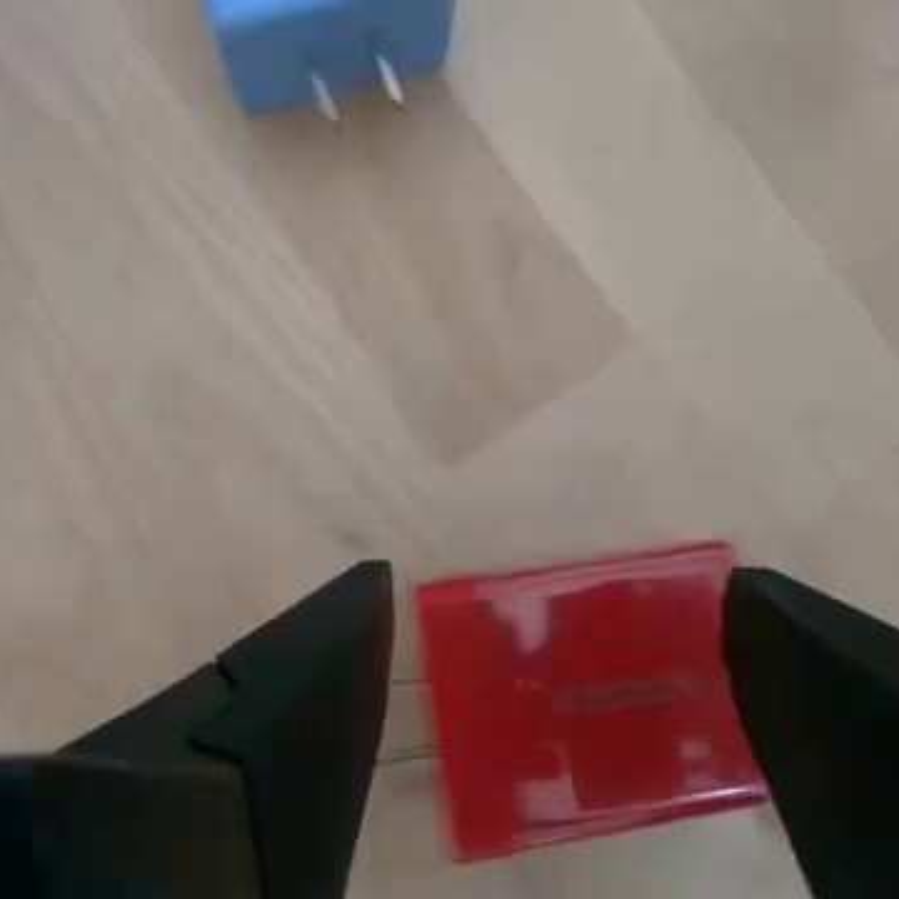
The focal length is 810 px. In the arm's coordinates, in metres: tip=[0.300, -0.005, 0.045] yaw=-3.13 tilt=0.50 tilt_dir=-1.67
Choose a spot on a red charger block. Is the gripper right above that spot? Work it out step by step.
Red charger block: pixel (585, 715)
Going straight down, the gripper lands at: (523, 582)
Gap right in the picture ~ 0.011 m
Gap up in the picture ~ -0.023 m
Picture right, in the arm's axes = (cos(yaw), sin(yaw)) = (cos(-3.13), sin(-3.13)) = (-1.000, -0.012)
Picture up, in the arm's axes = (-sin(yaw), cos(yaw)) = (0.012, -1.000)
Move = gap right * picture right + gap up * picture up = 0.011 * (-1.000, -0.012) + (-0.023) * (0.012, -1.000) = (-0.011, 0.023) m
New position = tip + move = (0.300, -0.005) + (-0.011, 0.023) = (0.289, 0.018) m
Length of the move = sqrt((-0.011)**2 + 0.023**2) = 0.025 m
Lined up (within 0.02 m)? 0.025 >= 0.02, so no
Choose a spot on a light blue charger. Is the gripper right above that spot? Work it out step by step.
Light blue charger: pixel (308, 51)
Going straight down, the gripper lands at: (523, 582)
Gap right in the picture ~ -0.041 m
Gap up in the picture ~ 0.099 m
Picture right, in the arm's axes = (cos(yaw), sin(yaw)) = (cos(-3.13), sin(-3.13)) = (-1.000, -0.012)
Picture up, in the arm's axes = (-sin(yaw), cos(yaw)) = (0.012, -1.000)
Move = gap right * picture right + gap up * picture up = -0.041 * (-1.000, -0.012) + 0.099 * (0.012, -1.000) = (0.042, -0.099) m
New position = tip + move = (0.300, -0.005) + (0.042, -0.099) = (0.342, -0.104) m
Length of the move = sqrt(0.042**2 + (-0.099)**2) = 0.108 m
Lined up (within 0.02 m)? 0.108 >= 0.02, so no
